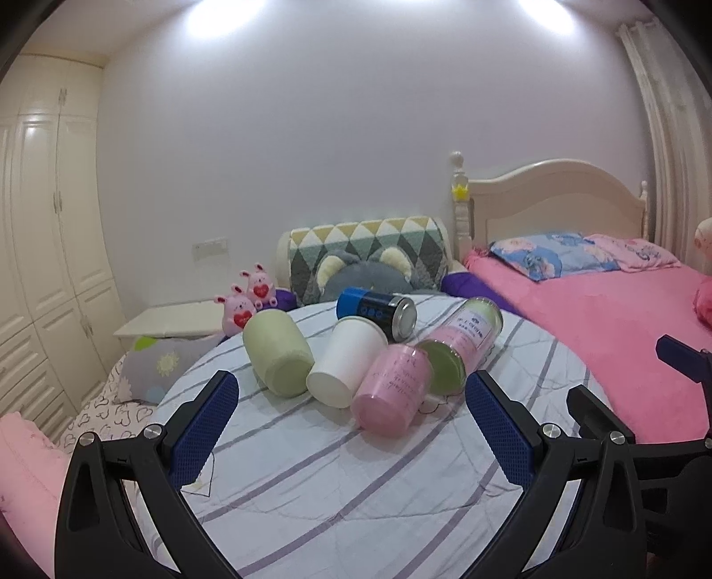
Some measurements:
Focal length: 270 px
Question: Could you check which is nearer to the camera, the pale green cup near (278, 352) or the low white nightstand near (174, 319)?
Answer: The pale green cup

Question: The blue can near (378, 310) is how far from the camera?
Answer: 37.6 cm

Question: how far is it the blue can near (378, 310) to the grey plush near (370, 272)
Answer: 62.1 cm

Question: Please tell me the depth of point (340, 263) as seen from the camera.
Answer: 102.6 cm

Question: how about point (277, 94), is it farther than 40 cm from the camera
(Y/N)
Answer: Y

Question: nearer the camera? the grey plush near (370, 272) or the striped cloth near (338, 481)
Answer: The striped cloth

